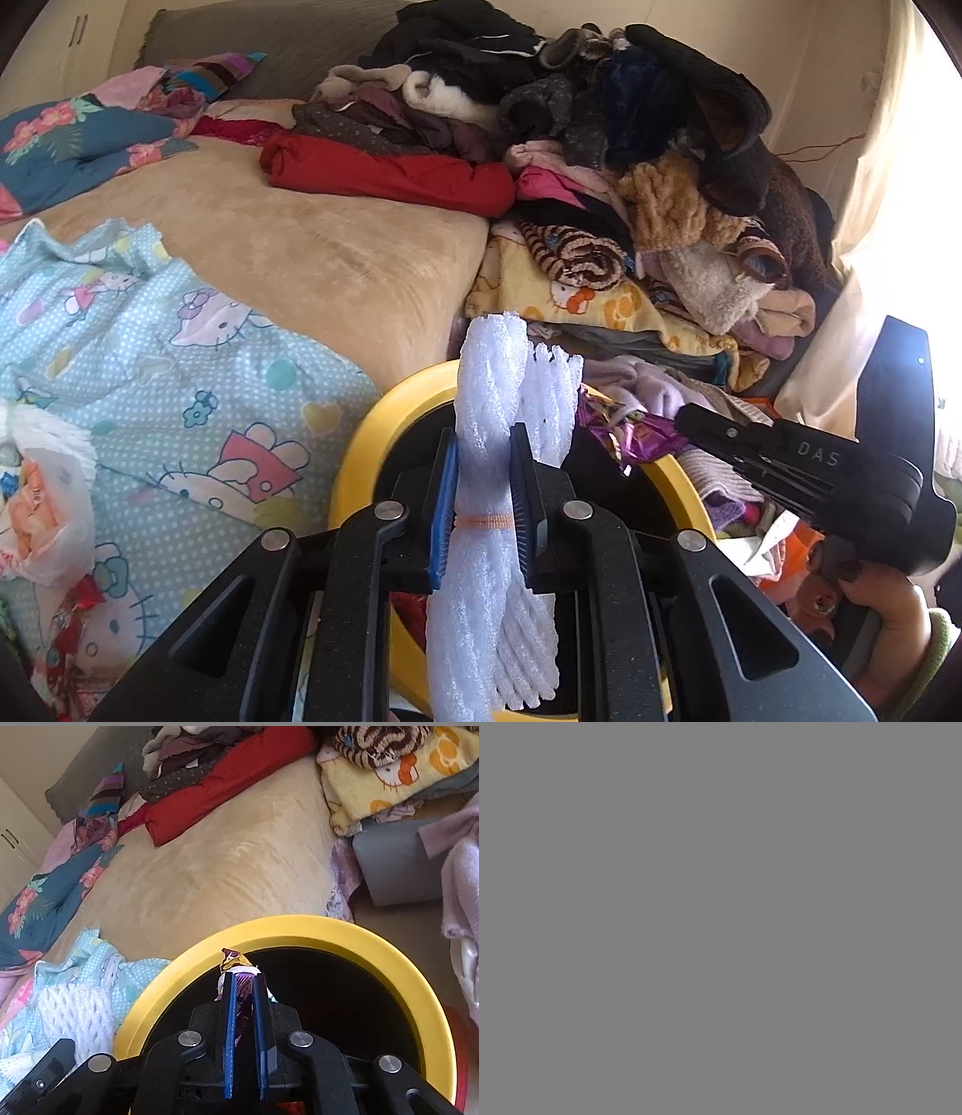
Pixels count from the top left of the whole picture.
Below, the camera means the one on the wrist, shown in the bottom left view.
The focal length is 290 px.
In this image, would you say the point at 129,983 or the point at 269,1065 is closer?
the point at 269,1065

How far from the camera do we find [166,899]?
1.598ft

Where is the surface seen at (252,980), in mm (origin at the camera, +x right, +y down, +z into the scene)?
(5, 25, 119)

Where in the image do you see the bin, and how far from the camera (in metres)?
(293, 934), 0.226 metres

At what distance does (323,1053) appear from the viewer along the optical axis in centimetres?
7.5

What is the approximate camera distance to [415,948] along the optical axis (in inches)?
22.00

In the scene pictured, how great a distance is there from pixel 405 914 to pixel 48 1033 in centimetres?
72.4

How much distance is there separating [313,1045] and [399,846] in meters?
0.594

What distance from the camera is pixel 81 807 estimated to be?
5.725 ft

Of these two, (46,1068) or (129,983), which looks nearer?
(46,1068)

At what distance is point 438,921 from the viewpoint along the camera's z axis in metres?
0.554

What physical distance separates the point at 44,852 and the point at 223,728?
277.0cm

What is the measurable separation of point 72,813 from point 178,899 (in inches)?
77.63

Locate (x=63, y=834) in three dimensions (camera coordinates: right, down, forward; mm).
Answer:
(-973, -467, 1325)

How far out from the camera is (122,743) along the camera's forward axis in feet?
4.212

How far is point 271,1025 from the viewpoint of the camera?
89 millimetres

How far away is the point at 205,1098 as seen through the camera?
69 millimetres

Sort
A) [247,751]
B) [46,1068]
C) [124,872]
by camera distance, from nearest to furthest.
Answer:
[46,1068] → [247,751] → [124,872]
